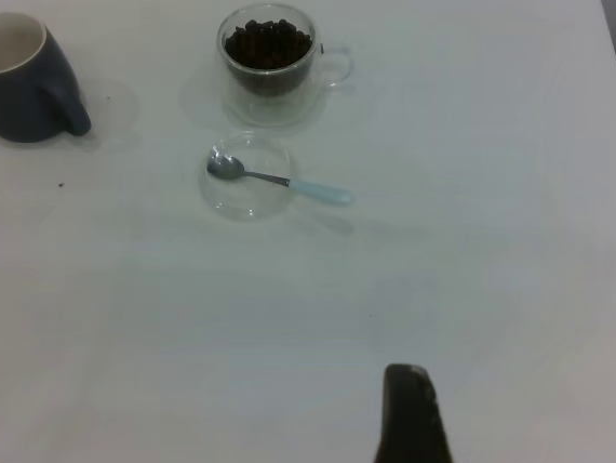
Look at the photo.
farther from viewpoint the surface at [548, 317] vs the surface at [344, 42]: The surface at [344, 42]
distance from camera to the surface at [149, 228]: 54.8 cm
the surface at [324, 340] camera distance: 49.7 cm
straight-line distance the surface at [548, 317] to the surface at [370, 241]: 14.7 cm
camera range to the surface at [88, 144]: 59.3 cm
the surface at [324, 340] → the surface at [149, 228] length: 17.5 cm
